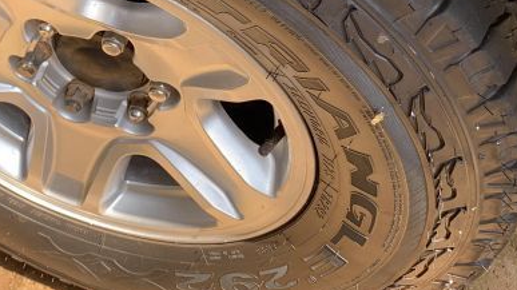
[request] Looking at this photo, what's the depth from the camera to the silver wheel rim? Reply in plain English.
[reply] 1.40 m or so.
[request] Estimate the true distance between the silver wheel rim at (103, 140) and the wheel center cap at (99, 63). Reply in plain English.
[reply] Straight line: 0.08 m.
